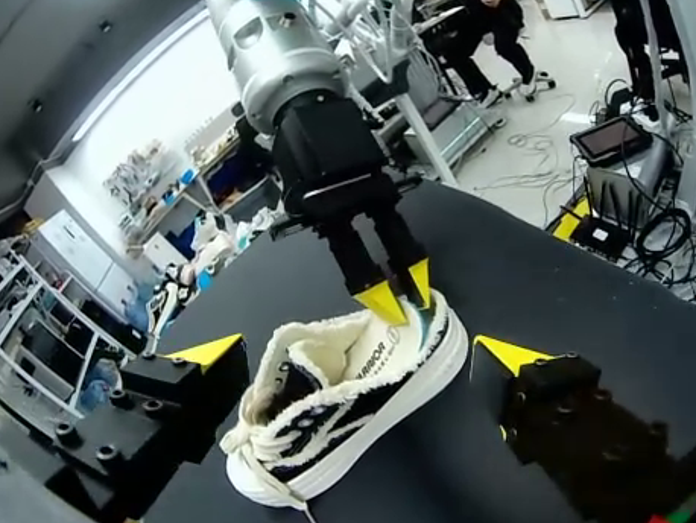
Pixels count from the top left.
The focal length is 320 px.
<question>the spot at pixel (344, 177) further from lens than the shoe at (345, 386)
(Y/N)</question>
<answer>Y</answer>
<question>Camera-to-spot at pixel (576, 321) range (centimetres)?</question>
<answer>19.7 centimeters</answer>
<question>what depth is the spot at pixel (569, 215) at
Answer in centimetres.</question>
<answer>97.1 centimeters</answer>
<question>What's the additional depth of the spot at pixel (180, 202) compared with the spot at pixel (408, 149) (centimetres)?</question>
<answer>205.1 centimeters</answer>
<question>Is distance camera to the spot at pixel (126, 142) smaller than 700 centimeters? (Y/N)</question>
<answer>Y</answer>
